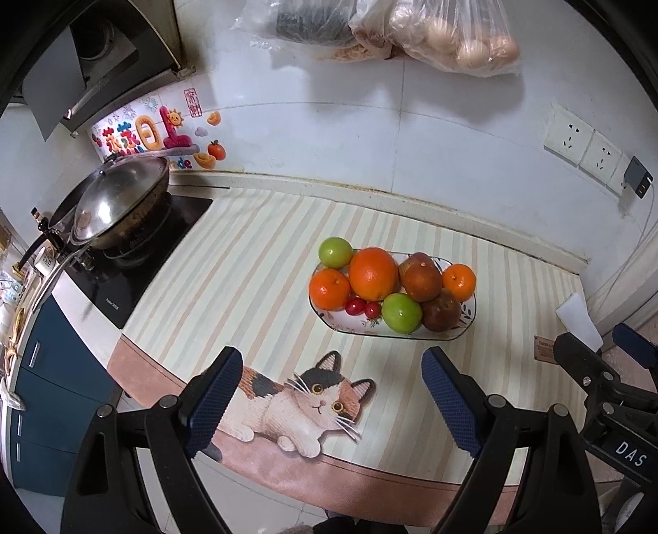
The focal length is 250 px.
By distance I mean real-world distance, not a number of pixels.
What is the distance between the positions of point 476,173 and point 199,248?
590mm

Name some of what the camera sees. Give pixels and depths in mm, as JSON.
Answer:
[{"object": "brown fruit", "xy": [420, 277], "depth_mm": 315}, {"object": "oval plate", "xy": [463, 329], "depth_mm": 344}, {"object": "printed cat", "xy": [304, 405], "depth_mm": 322}]

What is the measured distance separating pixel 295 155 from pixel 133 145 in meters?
0.643

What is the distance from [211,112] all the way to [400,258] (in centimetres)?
53.1

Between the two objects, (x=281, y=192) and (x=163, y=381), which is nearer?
(x=163, y=381)

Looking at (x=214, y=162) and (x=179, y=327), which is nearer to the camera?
(x=179, y=327)

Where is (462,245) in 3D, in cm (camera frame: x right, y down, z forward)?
(27.5, -6.8, 47.1)

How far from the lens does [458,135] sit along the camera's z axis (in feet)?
1.117

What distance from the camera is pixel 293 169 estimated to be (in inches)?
21.04

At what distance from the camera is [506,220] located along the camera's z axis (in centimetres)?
43.2

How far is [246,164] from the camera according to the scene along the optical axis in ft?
1.835

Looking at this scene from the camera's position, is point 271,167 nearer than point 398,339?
No

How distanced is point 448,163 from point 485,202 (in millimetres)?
115

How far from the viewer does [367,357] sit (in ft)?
1.179

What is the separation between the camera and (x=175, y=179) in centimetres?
65.9

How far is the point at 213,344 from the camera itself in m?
0.377

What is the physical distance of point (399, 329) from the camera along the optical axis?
341 mm

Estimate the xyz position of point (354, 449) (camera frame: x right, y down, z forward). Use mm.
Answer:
(32, 231, 282)
